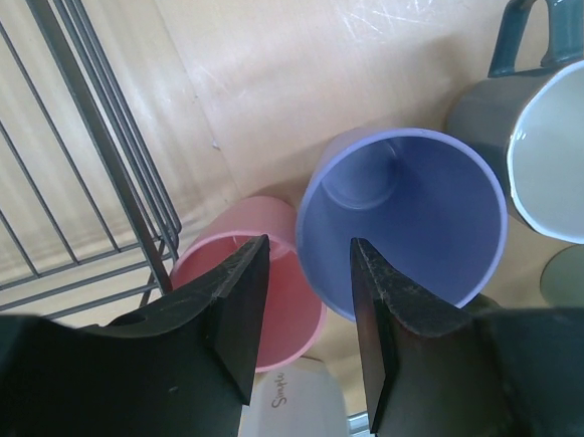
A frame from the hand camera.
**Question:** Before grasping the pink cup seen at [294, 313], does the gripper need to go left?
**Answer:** Yes

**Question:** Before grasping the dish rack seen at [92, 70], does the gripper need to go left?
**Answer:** Yes

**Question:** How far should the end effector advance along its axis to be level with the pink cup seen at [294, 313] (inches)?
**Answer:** Approx. 0.3 inches.

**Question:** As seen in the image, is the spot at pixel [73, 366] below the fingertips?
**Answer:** Yes.

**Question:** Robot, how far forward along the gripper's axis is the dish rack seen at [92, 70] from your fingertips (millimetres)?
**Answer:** About 137 millimetres, forward only.

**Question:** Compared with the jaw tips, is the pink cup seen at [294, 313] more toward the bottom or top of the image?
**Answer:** The pink cup seen at [294, 313] is nearer the bottom of the image than the jaw tips.

